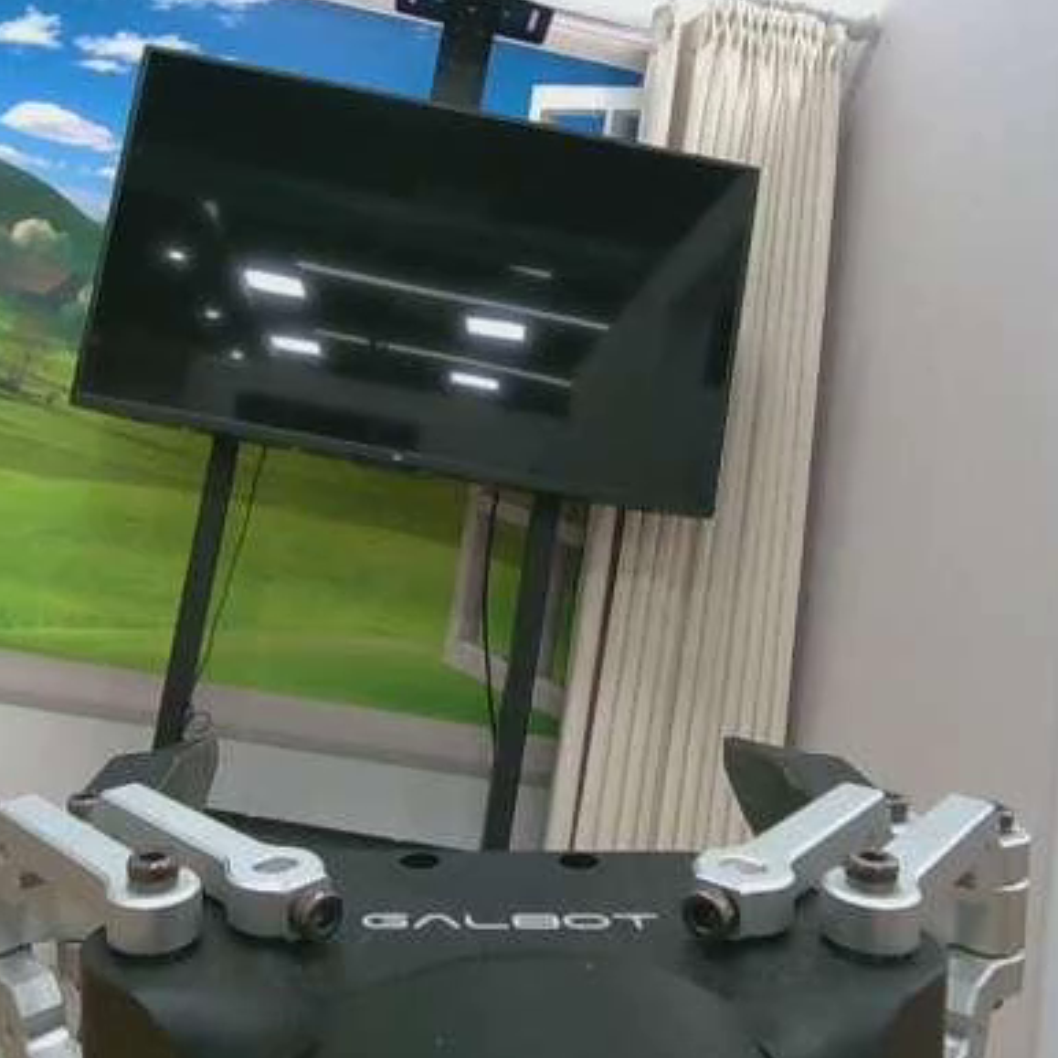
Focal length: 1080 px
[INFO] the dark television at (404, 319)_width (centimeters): 55.5
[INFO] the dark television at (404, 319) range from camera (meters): 1.599
